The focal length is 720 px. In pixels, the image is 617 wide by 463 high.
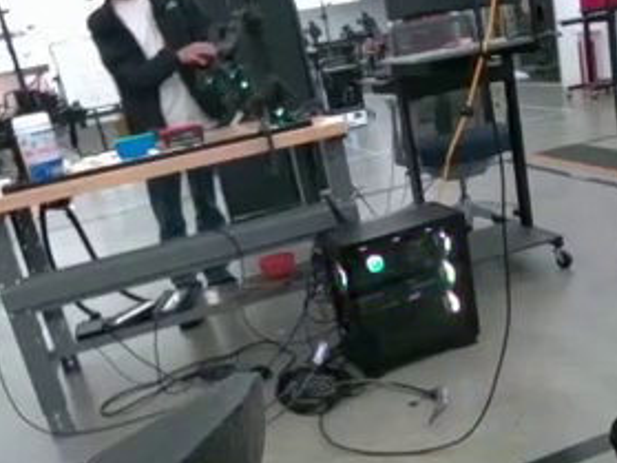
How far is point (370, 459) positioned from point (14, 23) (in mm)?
3172

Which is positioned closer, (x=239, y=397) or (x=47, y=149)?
(x=239, y=397)

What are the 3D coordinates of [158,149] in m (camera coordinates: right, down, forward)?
(-0.365, -0.200, 1.840)

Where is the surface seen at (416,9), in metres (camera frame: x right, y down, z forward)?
(0.362, -0.727, 2.374)

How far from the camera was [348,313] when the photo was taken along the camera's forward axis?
210.4cm

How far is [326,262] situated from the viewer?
2173mm

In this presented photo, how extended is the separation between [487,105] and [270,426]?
1.359 metres

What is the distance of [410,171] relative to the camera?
2649 millimetres

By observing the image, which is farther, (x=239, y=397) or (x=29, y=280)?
(x=29, y=280)

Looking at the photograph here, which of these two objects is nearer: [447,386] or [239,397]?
[239,397]

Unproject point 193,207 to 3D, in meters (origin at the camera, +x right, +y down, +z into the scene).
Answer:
(-0.369, -0.077, 2.420)

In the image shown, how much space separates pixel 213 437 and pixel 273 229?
6.513 feet

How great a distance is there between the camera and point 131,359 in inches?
98.70

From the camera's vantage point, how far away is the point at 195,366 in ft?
7.643

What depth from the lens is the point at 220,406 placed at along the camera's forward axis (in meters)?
0.092

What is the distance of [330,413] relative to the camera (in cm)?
193.5

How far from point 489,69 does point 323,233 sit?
88.2 cm

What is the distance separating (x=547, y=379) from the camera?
1.820 metres

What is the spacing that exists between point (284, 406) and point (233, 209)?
2.389 ft

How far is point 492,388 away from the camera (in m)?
1.850

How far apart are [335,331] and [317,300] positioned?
224 millimetres
